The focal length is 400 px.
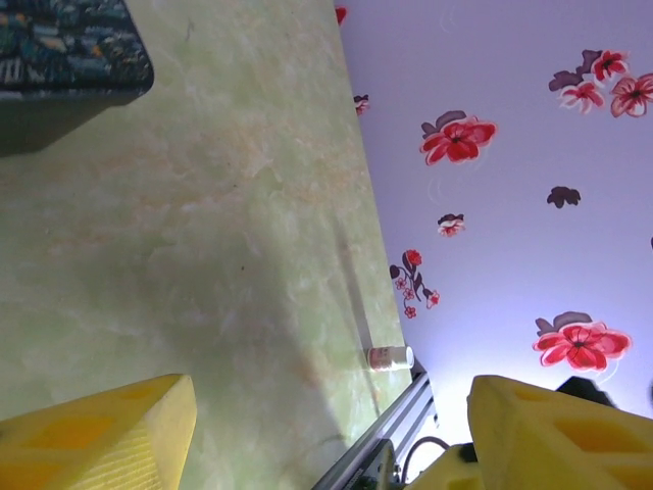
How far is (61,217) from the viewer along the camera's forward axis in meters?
0.212

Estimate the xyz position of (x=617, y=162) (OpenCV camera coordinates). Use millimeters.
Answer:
(405, -114, 551)

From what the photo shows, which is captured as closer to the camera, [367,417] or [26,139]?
[26,139]

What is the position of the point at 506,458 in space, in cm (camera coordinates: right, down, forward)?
(3.5, 4.1, 7.6)

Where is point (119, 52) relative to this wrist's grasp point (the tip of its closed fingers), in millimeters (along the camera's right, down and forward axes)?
(-85, -108, 67)

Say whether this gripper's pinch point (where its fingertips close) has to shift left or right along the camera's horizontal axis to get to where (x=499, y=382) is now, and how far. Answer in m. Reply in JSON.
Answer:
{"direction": "right", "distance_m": 0.035}

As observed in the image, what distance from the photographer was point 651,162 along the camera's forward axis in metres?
0.534

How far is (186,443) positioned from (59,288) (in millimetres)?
157

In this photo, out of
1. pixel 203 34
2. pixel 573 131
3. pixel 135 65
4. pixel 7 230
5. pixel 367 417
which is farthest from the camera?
pixel 573 131

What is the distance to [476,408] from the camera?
0.295ft

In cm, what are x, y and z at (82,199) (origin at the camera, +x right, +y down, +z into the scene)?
(-13.8, -2.5, 22.4)

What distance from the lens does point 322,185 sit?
49.0cm

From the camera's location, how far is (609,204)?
21.93 inches

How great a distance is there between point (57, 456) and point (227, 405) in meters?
0.242

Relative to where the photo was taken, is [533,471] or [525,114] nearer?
[533,471]

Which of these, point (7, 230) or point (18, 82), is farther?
point (7, 230)

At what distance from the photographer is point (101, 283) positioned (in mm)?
224

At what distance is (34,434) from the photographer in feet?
0.212

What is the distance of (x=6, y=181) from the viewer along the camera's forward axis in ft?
0.634

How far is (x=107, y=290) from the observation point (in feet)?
0.741

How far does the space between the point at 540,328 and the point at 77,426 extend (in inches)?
25.73

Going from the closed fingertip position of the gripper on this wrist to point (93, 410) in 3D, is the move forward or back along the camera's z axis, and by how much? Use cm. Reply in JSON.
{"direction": "back", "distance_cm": 2.4}

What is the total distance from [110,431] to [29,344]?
161mm

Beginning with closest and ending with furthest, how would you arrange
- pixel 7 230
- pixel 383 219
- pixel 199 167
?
pixel 7 230, pixel 199 167, pixel 383 219

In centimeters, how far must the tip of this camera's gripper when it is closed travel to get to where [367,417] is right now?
41.0

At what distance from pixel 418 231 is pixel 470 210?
0.090m

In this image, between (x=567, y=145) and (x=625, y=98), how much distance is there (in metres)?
0.089
